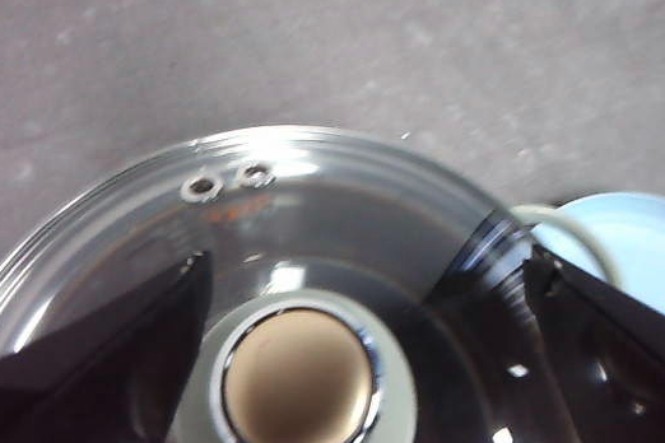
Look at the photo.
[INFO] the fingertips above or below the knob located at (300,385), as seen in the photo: Above.
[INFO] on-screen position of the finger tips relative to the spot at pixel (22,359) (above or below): Above.
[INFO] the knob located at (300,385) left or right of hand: Left.
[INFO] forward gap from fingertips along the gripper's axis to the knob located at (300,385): 1.8 cm.
